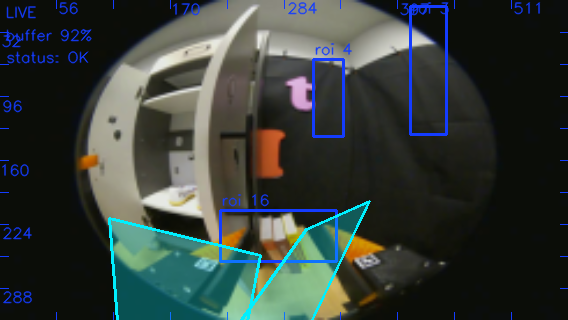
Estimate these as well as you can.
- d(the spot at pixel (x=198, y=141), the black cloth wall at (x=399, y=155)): 85.0 cm
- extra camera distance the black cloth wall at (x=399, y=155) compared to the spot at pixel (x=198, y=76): 10.9 cm
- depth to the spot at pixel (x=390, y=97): 59.0 cm
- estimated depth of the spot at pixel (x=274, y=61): 76.7 cm
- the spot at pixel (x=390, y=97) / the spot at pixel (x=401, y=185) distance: 59.2 cm
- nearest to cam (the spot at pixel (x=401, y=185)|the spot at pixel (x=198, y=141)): The spot at pixel (x=198, y=141)
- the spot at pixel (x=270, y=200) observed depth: 82.9 cm
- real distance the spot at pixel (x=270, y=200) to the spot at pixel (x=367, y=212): 63.3 cm
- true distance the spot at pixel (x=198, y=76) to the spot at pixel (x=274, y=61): 57.8 cm
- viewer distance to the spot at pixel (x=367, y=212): 74.9 cm
